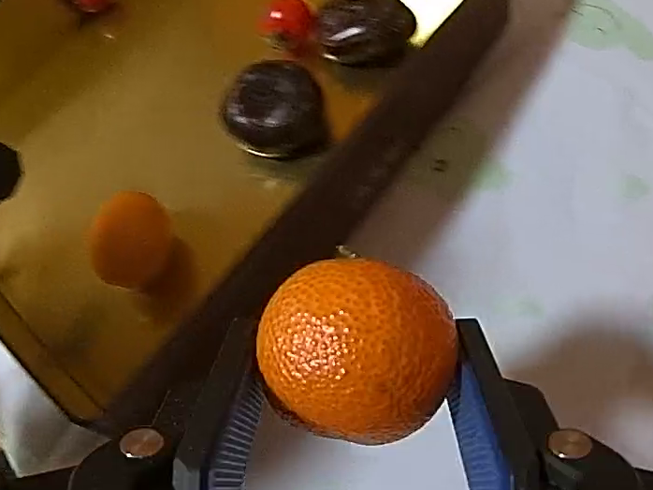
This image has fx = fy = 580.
Which way should the camera turn, right or left, for the gold metal tray near (108, 103) to still be visible after whatever is at the centre of the current view has left the frame?

left

Of the statements the orange near (357, 344) is nearer or the red tomato near (290, 18) is nearer, regarding closeness to the lens, which one holds?

the orange is nearer

Judging sizes from this photo as if everything were the same distance away, would you underestimate or overestimate the size of the red tomato near (290, 18) relative to the orange near (357, 344)?

underestimate

